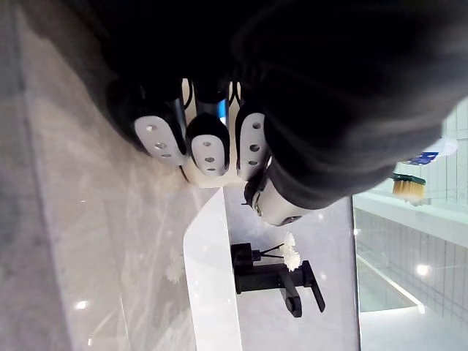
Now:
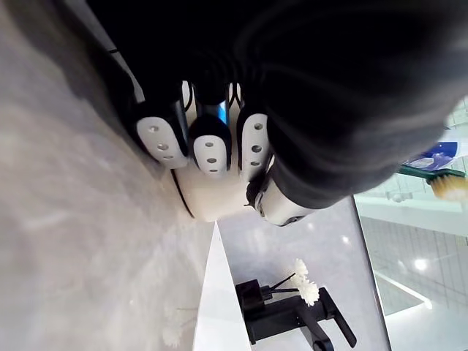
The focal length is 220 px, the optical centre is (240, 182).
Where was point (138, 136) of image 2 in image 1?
on the gripper
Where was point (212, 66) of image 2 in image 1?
on the gripper
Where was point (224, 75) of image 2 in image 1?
on the gripper
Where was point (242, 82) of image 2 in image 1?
on the gripper
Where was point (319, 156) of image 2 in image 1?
on the gripper
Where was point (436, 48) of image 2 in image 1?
on the gripper
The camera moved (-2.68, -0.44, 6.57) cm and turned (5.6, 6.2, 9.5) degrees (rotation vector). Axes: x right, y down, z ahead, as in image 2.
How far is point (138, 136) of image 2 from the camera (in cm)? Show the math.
In image 1: it moves with the camera, so can't triangulate
Depth by eye ≈ 9.8 cm
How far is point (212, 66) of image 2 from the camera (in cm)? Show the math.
In image 1: it moves with the camera, so can't triangulate
Depth by eye ≈ 6.7 cm
